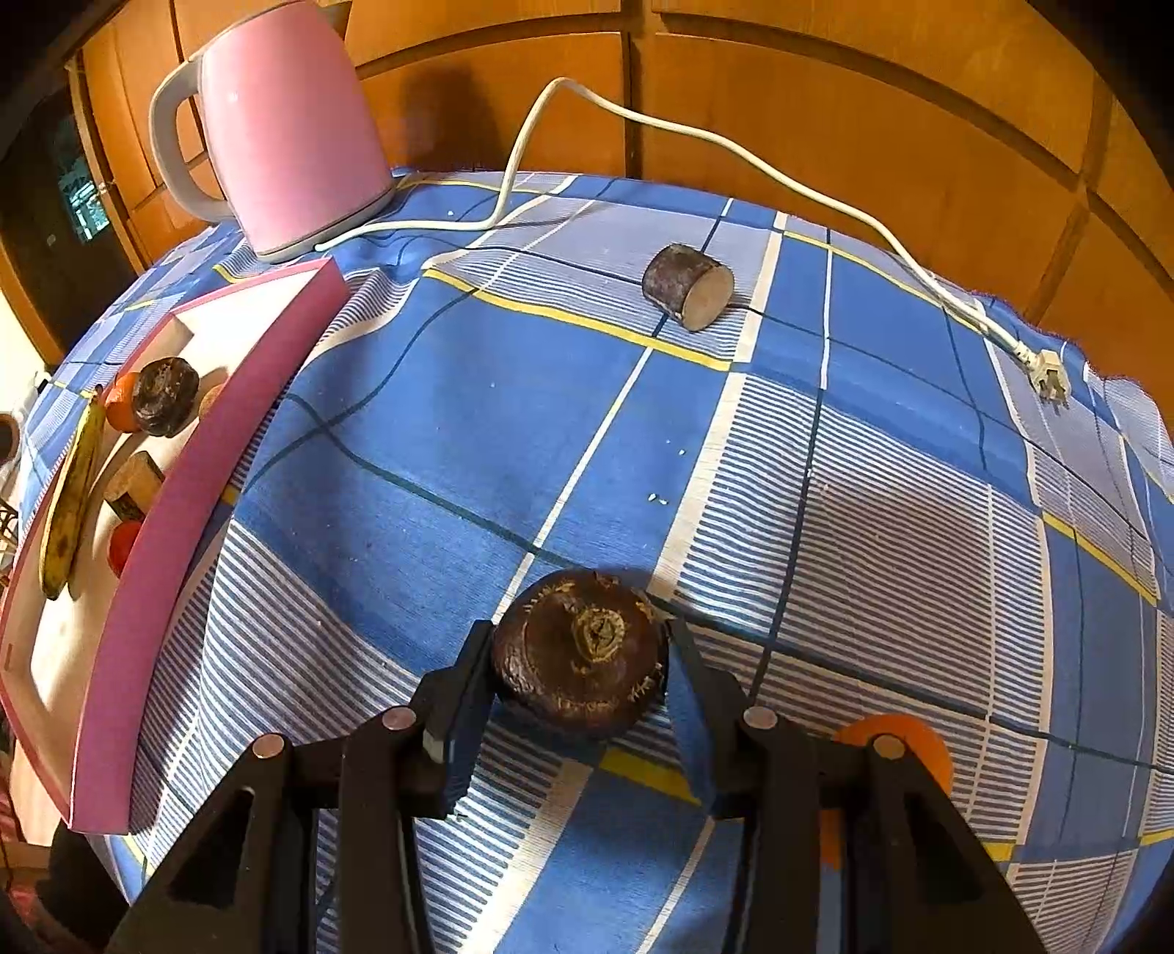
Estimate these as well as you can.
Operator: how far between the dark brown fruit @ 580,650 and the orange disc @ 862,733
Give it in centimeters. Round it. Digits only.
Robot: 7
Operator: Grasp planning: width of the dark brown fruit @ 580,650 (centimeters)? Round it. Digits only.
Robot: 4
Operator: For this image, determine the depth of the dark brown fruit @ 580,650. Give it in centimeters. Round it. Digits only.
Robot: 10
